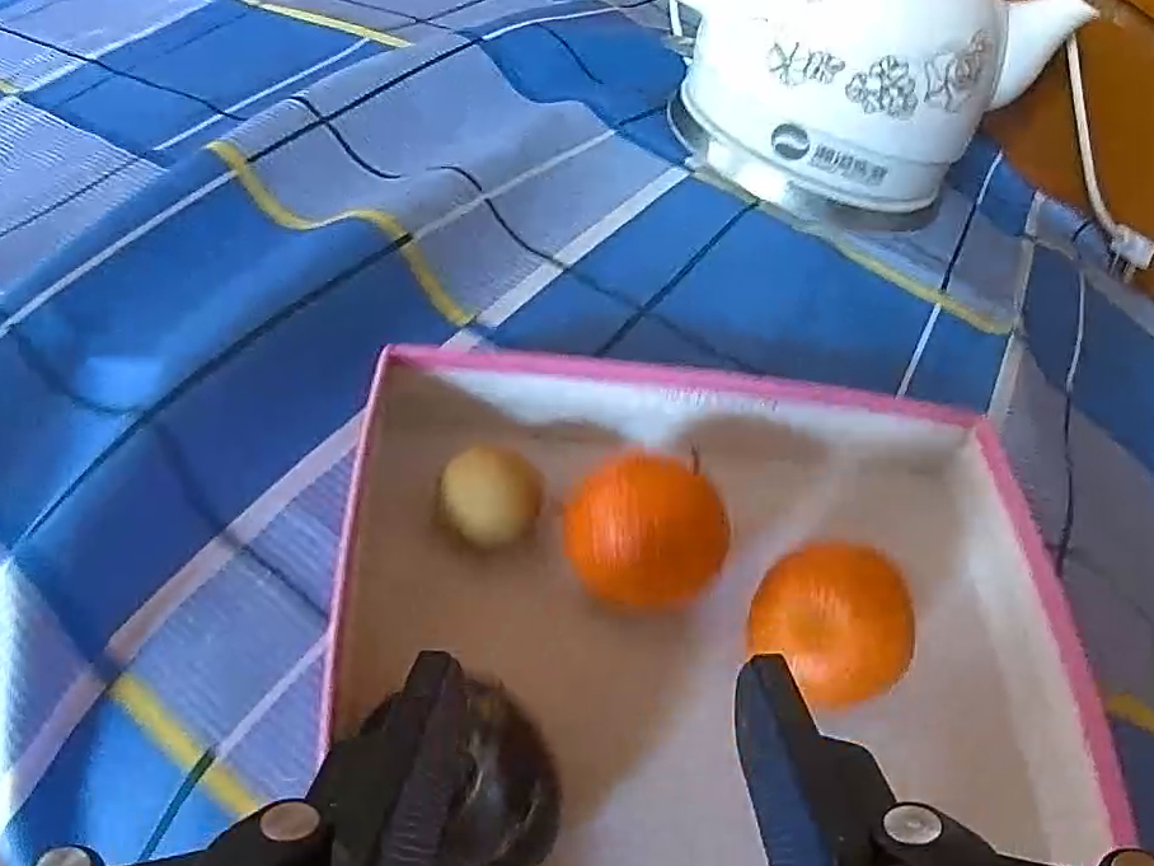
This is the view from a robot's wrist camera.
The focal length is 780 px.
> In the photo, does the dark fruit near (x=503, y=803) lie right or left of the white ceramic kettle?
left
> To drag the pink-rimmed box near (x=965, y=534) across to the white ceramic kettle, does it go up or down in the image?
up
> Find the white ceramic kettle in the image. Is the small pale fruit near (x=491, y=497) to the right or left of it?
left
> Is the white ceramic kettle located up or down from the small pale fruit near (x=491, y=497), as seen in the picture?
up
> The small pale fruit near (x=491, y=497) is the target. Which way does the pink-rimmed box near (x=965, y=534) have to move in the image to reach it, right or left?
left
